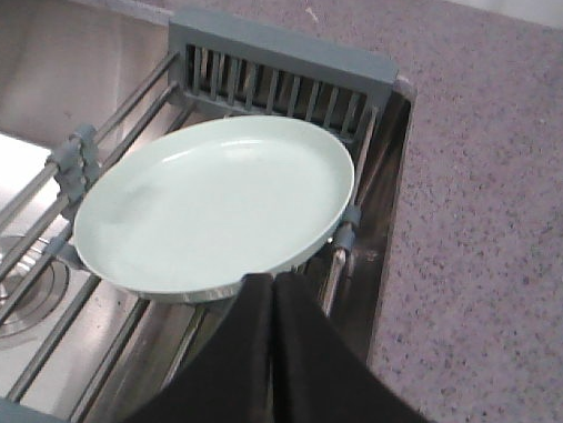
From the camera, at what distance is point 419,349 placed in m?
0.268

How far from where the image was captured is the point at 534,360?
27.0cm

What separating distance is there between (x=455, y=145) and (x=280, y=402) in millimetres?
327

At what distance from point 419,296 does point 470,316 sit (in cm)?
2.6

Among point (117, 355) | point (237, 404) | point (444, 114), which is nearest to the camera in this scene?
point (237, 404)

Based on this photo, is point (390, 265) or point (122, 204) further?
point (122, 204)

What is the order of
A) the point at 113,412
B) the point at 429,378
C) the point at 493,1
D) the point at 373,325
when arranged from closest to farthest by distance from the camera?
the point at 429,378, the point at 373,325, the point at 113,412, the point at 493,1

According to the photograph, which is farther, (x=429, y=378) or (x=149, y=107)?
(x=149, y=107)

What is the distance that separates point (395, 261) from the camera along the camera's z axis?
12.01 inches

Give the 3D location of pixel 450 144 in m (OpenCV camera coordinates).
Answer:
(0.119, -0.047, 0.387)

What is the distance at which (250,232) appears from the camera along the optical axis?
0.352 metres

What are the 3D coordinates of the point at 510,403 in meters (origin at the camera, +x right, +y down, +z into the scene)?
(0.101, 0.084, 0.252)

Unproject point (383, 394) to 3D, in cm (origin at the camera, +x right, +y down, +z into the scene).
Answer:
(1.3, 2.4, 7.5)

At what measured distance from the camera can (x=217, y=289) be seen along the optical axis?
294 mm

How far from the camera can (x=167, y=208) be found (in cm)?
38.5

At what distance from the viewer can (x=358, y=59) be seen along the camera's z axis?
0.450 meters

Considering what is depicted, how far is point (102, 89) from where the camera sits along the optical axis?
1.741 ft

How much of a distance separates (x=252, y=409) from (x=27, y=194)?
28.7 centimetres

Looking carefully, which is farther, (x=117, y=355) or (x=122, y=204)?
(x=122, y=204)

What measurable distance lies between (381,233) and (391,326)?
8.2 centimetres

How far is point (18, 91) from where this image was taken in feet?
1.855

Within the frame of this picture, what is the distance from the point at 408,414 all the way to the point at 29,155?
0.608 metres

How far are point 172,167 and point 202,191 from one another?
38mm
